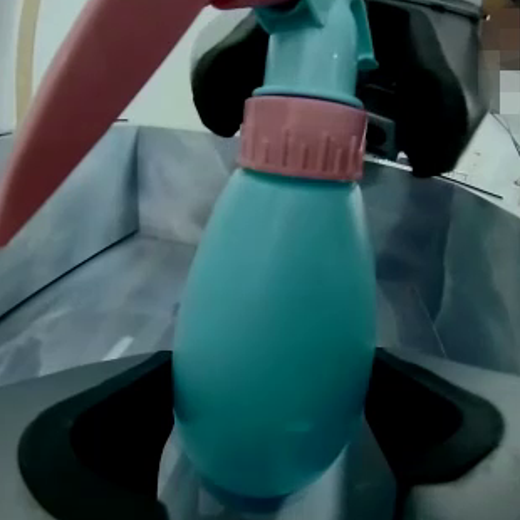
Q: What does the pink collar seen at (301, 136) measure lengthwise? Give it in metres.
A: around 0.030 m
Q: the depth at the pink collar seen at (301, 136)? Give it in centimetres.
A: About 5.5 cm.
